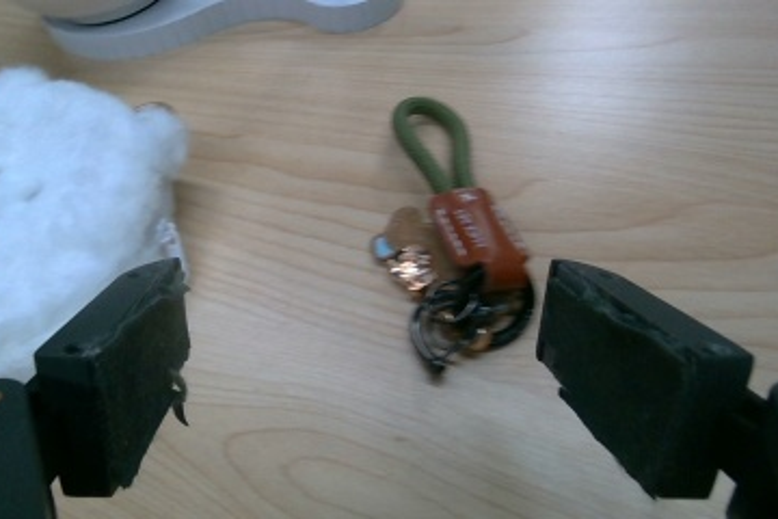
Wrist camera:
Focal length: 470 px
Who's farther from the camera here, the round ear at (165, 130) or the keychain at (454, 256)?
The round ear.
